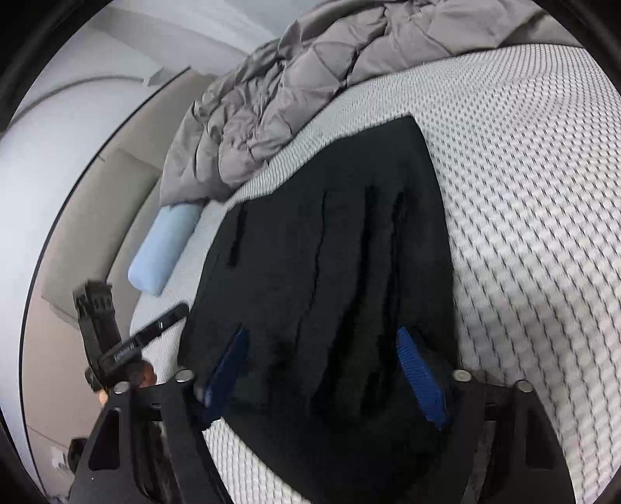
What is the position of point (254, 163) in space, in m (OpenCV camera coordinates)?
(-0.157, -0.250, 0.529)

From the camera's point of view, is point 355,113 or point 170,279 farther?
point 170,279

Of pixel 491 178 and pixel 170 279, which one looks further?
pixel 170 279

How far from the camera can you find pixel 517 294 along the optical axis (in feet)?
0.29

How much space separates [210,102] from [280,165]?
22.32 inches

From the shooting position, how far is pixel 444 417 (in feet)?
0.17

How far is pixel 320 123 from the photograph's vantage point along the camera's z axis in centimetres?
39.6

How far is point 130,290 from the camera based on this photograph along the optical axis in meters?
0.91

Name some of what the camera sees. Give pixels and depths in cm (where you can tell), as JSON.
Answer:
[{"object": "bolster", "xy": [163, 248], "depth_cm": 73.6}, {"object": "duvet", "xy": [291, 97], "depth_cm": 43.0}, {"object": "pants", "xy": [330, 233]}]

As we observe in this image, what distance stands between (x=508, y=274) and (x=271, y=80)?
0.80m

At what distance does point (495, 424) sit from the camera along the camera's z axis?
6.6 cm

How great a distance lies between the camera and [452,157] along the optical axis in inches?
6.07

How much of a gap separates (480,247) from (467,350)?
5.9 cm

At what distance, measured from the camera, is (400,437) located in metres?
0.09

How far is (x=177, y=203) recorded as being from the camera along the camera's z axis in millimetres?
828

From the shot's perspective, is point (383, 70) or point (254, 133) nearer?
point (383, 70)

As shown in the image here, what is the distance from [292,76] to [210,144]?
39.2 centimetres

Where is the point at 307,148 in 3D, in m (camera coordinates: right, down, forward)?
(-0.018, -0.201, 0.371)
